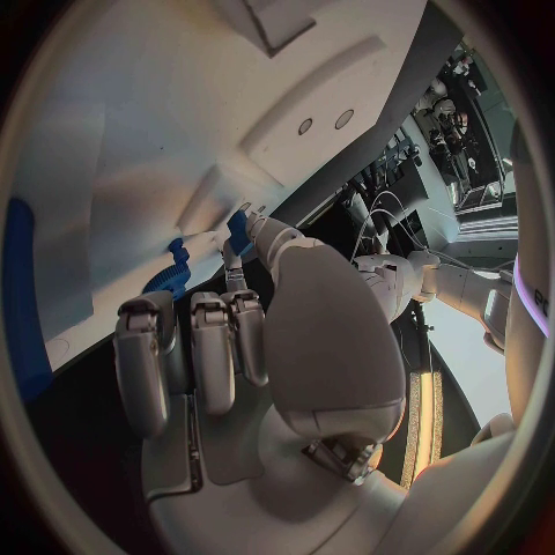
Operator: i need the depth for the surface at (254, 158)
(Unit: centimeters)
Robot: It's roughly 9.0 cm from the lens.
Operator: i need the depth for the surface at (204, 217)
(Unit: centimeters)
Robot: It's roughly 10.9 cm from the lens.
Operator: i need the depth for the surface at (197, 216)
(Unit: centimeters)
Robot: It's roughly 10.1 cm from the lens.
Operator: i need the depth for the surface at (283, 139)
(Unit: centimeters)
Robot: It's roughly 8.9 cm from the lens.
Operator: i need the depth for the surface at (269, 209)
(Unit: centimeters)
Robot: It's roughly 20.3 cm from the lens.
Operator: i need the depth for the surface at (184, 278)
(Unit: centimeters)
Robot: It's roughly 16.3 cm from the lens.
